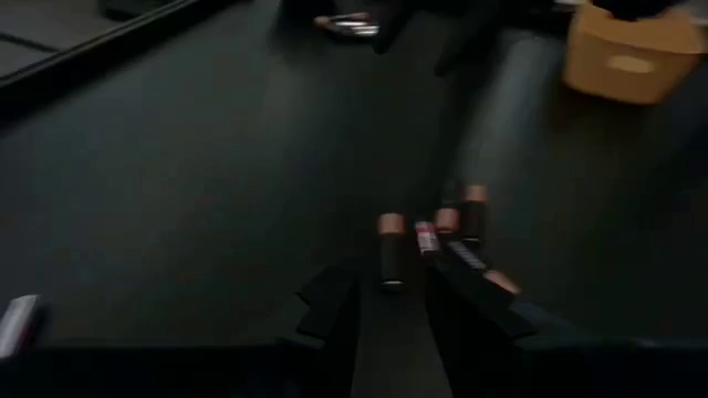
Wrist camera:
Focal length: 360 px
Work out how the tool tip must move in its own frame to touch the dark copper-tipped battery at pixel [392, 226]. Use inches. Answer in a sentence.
The gripper should go 0.5in to the right, 1.4in down and 4.4in forward.
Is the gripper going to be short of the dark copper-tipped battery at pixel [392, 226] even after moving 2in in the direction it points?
yep
